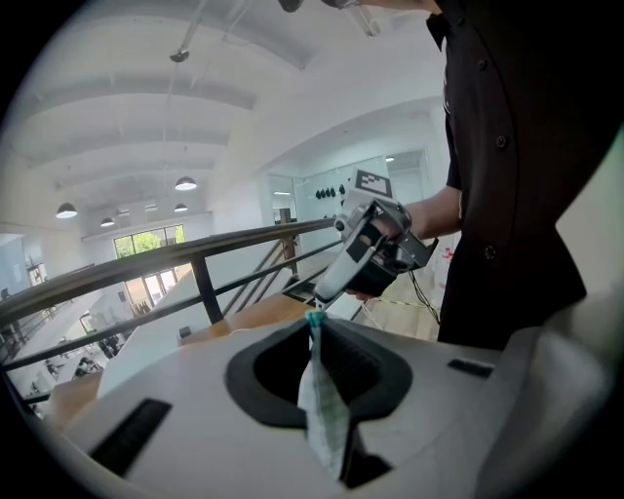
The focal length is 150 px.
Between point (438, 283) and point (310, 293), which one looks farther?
point (310, 293)

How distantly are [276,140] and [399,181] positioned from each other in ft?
9.716

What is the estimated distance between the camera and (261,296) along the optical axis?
2.356 metres

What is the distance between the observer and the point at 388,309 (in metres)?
1.435

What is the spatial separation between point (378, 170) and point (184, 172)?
19.611 ft

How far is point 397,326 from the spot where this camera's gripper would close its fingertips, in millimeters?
1511

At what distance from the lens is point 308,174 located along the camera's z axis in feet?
13.656

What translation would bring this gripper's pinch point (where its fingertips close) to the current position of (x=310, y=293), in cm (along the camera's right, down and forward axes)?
(-4.2, 73.8, 231.0)

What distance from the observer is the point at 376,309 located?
1480 millimetres

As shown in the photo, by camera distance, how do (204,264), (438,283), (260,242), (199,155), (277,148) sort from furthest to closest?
(199,155) → (277,148) → (438,283) → (260,242) → (204,264)

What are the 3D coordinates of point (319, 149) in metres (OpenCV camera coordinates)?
(0.183, -2.652, 3.518)

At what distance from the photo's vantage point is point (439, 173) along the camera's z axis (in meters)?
2.138

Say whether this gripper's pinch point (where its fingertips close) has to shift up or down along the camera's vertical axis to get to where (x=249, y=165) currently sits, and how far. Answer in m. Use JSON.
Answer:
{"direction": "up", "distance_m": 1.908}

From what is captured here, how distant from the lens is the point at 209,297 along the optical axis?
0.531 metres

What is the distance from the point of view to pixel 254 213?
11.649 feet

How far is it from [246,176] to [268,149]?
109.9 cm

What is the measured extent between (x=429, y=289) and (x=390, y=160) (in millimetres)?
2977

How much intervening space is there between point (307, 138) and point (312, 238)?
303.0cm

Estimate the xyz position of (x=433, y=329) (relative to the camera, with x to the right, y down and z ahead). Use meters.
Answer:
(1.102, 0.754, 1.001)

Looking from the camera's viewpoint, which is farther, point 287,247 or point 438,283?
point 287,247

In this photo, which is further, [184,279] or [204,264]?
[184,279]

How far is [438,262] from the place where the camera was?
1.431m

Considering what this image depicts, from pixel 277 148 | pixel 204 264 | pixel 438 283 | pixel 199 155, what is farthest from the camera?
pixel 199 155

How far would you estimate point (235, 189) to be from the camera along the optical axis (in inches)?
153.73

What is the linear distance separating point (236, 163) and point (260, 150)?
3.930ft

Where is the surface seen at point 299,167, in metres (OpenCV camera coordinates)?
(-0.384, -2.438, 4.090)

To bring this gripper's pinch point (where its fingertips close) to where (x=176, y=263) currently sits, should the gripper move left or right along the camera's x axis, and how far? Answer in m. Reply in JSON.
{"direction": "left", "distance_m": 0.526}
